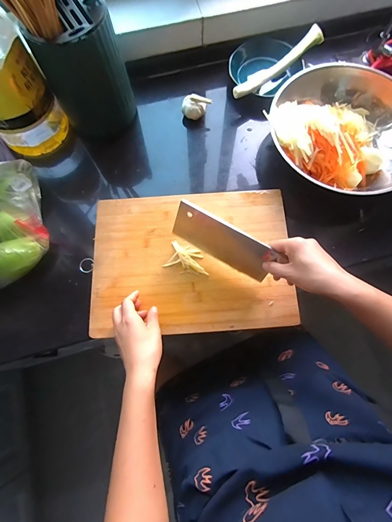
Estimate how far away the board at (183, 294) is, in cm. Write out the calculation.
Opposite edges: (90, 303), (296, 290)
Actual span ≈ 38.6 cm
Span in the image = √((296 − 90)² + (303 − 290)²) = 206 px
Focal length ≈ 280 px
Depth = focal length × actual span / span in the image = 280 × 38.6 / 206 = 52.5 cm
